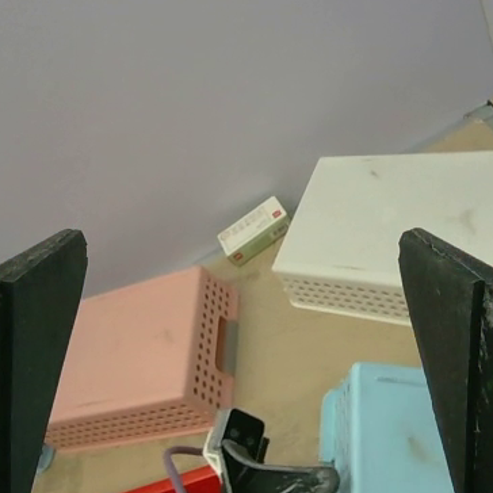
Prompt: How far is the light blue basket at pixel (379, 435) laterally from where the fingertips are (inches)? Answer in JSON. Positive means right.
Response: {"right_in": 3.6}

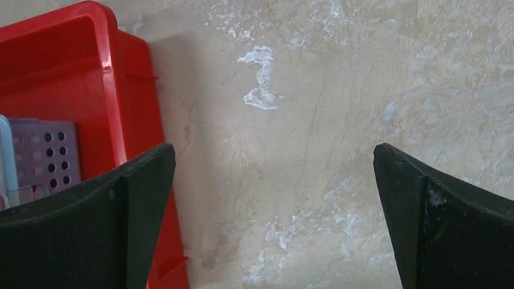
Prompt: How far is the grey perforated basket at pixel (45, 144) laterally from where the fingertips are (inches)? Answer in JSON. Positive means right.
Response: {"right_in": -8.4}

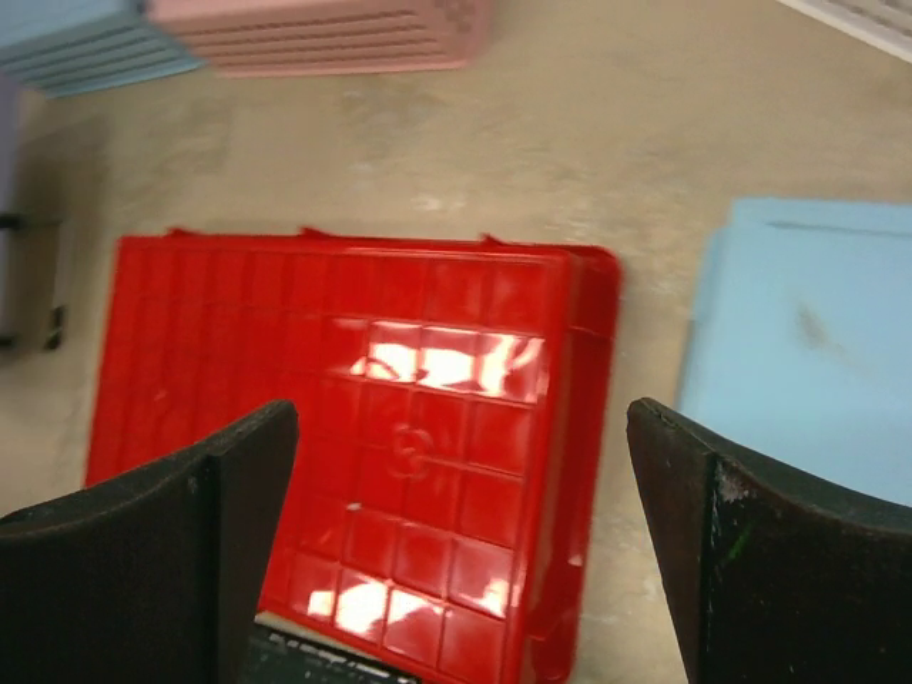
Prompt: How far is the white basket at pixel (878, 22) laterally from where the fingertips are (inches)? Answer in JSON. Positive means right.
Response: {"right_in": 9.4}

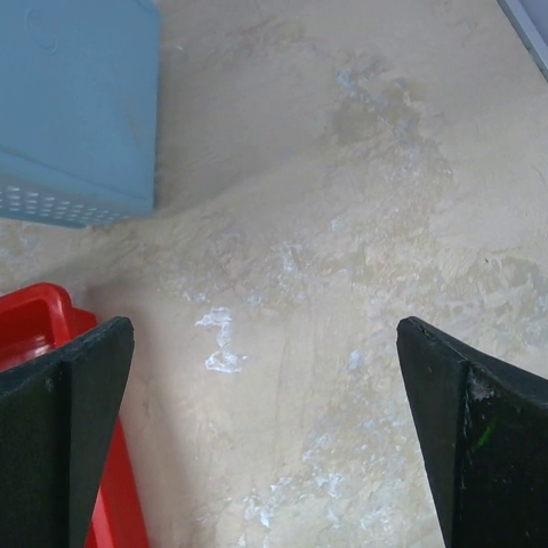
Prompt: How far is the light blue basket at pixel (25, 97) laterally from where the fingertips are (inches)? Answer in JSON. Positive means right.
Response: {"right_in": -5.6}

